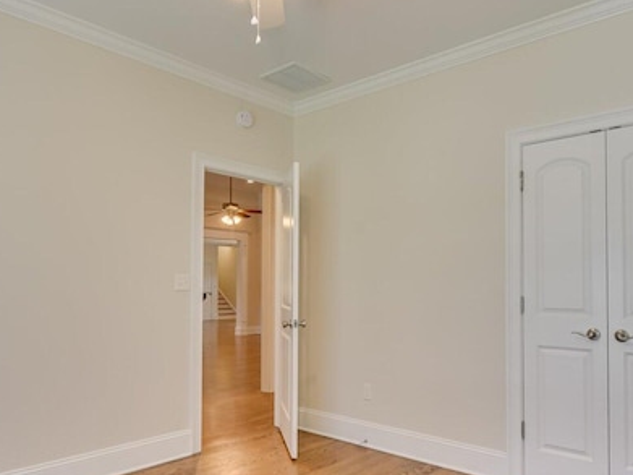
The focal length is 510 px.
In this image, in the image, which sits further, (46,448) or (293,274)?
(293,274)

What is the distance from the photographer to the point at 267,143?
4.40 m

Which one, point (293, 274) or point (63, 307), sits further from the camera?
point (293, 274)

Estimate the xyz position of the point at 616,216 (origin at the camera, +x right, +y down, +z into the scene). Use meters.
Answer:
(1.66, -0.11, 2.77)

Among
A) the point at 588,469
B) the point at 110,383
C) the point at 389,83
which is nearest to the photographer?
the point at 588,469

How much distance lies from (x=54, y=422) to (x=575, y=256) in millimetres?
3220

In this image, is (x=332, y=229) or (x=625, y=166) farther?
(x=332, y=229)

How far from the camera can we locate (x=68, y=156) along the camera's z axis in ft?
10.6

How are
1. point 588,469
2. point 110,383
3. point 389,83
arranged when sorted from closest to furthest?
1. point 588,469
2. point 110,383
3. point 389,83

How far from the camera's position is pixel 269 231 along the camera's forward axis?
18.1 feet

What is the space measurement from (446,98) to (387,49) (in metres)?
0.52

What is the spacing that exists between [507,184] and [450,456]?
6.04 ft

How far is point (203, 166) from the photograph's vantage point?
3.91m

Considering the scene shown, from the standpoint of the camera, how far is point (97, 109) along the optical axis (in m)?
3.40

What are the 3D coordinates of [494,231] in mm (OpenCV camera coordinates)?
(1150, -39, 3249)

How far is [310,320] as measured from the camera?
4.37 m

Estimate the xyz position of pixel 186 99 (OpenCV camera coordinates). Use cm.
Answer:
(-94, -100, 386)

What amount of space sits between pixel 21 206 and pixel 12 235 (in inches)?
7.0

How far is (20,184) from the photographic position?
9.96ft

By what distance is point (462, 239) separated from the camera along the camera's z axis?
11.2ft

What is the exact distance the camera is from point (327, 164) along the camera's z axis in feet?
14.3

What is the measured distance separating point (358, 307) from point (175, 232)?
1.49m

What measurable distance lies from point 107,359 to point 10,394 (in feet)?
1.85
